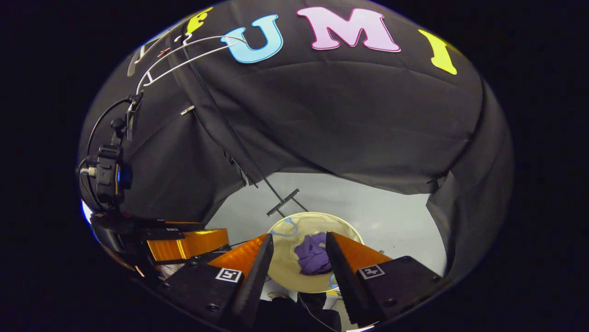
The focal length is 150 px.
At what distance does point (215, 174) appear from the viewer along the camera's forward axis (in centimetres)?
110.1

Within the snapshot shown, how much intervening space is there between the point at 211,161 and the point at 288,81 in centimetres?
89.1

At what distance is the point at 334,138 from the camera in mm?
721

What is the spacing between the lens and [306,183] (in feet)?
3.288

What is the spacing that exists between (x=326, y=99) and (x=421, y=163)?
653 millimetres

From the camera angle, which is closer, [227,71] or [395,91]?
[395,91]

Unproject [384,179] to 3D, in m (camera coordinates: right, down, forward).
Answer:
(0.561, 0.067, 0.801)

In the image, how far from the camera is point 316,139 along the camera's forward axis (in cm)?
77.6

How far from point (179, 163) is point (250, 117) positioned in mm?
661

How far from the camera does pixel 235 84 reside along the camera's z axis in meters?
0.605

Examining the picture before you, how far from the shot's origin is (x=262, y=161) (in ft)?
3.495

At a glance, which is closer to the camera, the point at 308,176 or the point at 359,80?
the point at 359,80

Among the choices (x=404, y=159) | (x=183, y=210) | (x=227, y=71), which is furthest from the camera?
(x=183, y=210)

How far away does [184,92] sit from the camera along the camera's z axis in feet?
2.072

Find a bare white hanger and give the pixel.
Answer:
(184, 50)

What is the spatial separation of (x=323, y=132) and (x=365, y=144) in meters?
0.226

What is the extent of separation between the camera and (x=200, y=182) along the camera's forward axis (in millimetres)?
1005

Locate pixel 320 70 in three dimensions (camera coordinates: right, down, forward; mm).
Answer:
(98, -438, 444)

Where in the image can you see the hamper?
(283, 265)
